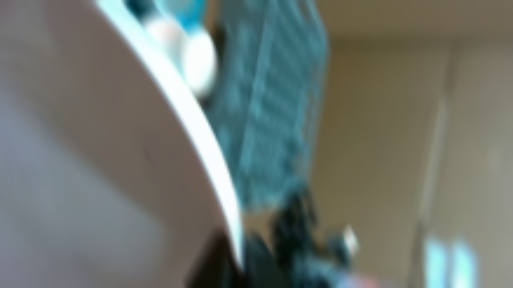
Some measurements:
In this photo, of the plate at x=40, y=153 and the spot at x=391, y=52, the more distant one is the spot at x=391, y=52.
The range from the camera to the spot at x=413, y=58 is 102.4 cm.
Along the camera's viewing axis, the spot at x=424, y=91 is 100.2 cm out.
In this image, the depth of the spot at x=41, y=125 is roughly 11.3 cm.
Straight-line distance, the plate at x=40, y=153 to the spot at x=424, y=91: 108.1 cm.
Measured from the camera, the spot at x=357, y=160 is 104.3 cm away.
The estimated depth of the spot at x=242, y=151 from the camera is 54.0 cm.
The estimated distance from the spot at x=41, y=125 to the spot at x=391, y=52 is 110.9 cm.
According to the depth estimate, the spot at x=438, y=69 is 99.6 cm from the camera.
